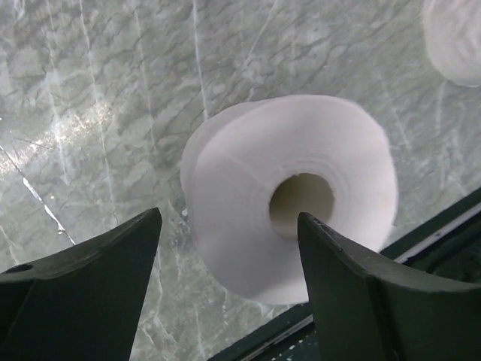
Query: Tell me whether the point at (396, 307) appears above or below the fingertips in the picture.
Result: below
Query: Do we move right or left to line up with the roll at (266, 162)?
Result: right
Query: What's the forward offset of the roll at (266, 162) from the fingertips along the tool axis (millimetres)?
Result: 13 mm
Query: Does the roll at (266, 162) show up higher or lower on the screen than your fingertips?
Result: higher
